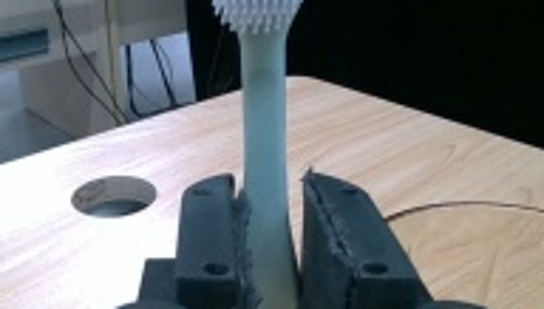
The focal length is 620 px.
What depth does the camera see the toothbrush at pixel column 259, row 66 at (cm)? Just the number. 10.3
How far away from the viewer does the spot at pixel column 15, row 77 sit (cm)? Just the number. 220.5
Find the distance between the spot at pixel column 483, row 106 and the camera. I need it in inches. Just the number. 45.8
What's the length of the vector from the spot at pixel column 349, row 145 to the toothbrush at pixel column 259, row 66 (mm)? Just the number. 333
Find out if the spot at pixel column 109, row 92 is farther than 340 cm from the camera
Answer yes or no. No.
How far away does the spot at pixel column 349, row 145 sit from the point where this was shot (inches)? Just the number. 17.0
